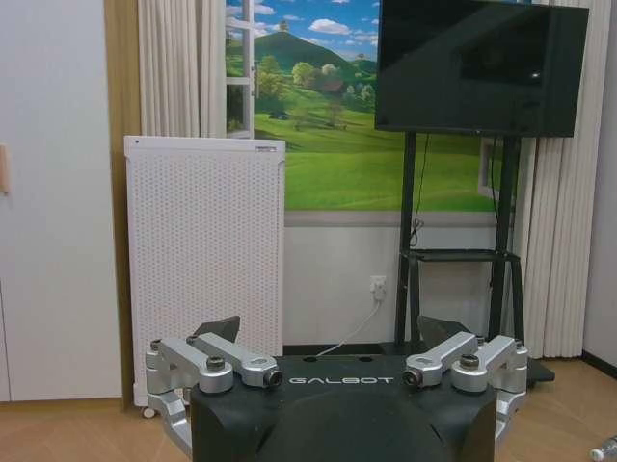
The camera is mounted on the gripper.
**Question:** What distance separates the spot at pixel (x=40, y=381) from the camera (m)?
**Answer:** 1.432

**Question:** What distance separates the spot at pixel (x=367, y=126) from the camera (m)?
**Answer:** 1.909

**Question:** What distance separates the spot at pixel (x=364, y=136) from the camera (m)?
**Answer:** 1.914

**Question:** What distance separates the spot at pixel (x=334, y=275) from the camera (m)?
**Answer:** 2.004

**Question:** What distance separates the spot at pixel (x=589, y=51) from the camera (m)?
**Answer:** 1.818

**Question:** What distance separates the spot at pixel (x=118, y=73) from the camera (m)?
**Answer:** 1.411

